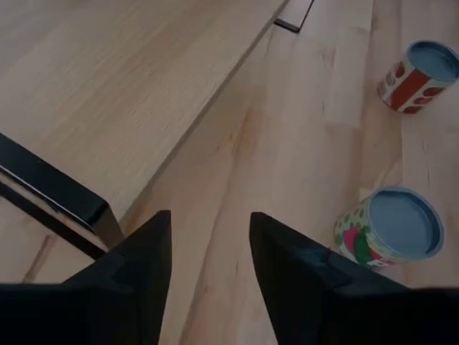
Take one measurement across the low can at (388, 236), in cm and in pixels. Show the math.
Physical span ≈ 6.2 cm
Opposite edges: (380, 189), (394, 263)
Span in the image = √((394 - 380)² + (263 - 189)²) = 75 px
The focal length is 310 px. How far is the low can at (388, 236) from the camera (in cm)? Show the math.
Distance from the camera = focal length × physical span / span in the image = 310 × 6.2 / 75 = 25.6 cm
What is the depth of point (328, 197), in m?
0.325
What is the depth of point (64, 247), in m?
0.284
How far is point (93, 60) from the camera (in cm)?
19.3
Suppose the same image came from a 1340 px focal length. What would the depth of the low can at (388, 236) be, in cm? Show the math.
Distance from the camera = focal length × physical span / span in the image = 1340 × 6.2 / 75 = 110.8 cm
